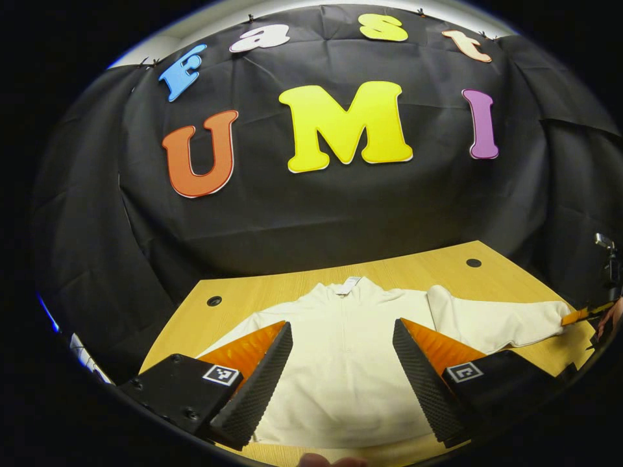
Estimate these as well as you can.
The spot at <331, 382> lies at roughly 248 millimeters from the camera.
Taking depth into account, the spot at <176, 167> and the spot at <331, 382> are 785 millimeters apart.
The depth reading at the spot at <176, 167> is 567 millimeters.
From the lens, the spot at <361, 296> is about 467 millimeters away.
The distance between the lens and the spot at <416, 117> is 435 millimeters.
